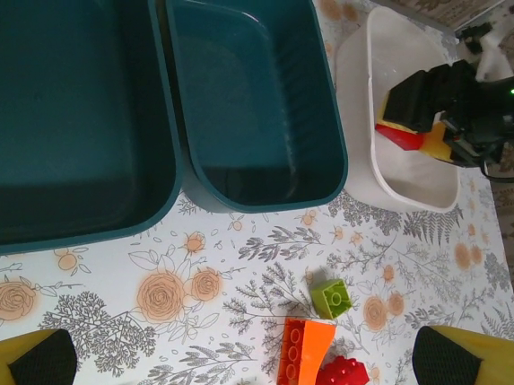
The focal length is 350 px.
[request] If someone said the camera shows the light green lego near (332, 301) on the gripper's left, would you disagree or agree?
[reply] Disagree
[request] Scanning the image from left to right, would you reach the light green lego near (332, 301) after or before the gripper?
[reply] After
